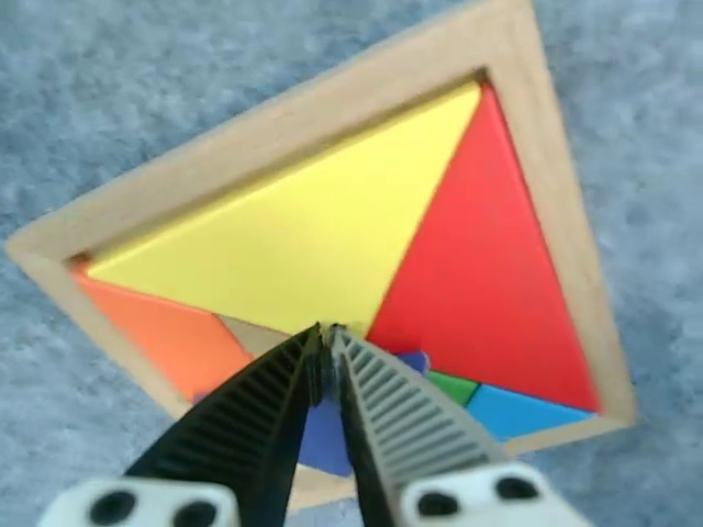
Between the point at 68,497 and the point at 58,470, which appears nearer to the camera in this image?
the point at 68,497

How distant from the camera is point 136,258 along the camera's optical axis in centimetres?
11.0

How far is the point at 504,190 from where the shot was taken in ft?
0.320

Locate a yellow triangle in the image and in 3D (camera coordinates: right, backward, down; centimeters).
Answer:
(298, 231), at (-1.1, -10.4, -0.7)

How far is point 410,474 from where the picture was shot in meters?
0.079

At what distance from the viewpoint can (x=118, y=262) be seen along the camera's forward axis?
111 mm

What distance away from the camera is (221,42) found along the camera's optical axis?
3.69 inches

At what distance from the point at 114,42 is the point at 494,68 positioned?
0.071m

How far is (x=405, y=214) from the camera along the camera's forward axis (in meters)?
0.101

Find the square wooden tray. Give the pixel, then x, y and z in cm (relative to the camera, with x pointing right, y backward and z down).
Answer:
(331, 92), at (-0.4, -8.9, -3.1)

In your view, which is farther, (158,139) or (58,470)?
(58,470)

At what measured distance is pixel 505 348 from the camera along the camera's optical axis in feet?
0.395

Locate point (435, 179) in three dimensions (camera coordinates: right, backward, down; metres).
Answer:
(0.016, -0.096, -0.016)

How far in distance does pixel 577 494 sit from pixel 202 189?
155 mm

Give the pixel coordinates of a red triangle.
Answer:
(483,286)

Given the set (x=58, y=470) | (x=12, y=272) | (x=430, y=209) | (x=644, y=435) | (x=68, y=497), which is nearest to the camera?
(x=68, y=497)

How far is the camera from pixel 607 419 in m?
0.134

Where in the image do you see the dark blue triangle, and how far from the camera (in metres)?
[321, 440], 0.130 metres

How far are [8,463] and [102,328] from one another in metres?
0.091

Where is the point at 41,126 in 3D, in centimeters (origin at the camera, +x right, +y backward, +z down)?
(-6.5, -10.5, -2.9)

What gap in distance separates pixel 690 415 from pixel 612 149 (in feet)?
0.298
